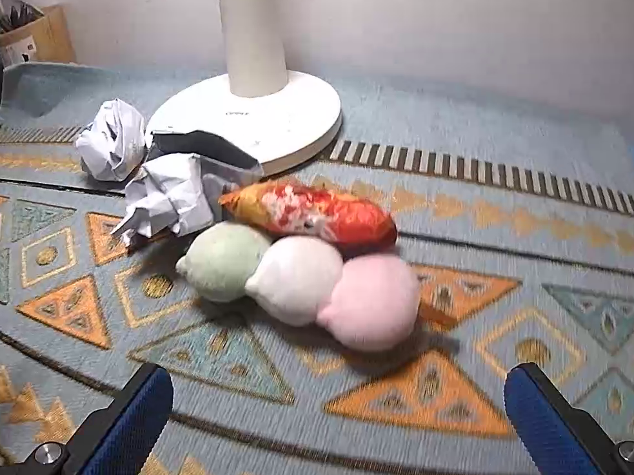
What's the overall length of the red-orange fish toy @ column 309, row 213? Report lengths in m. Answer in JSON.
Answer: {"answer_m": 0.084}
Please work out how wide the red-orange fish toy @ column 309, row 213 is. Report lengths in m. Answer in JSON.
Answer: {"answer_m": 0.024}
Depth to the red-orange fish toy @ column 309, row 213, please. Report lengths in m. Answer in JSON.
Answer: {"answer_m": 0.184}
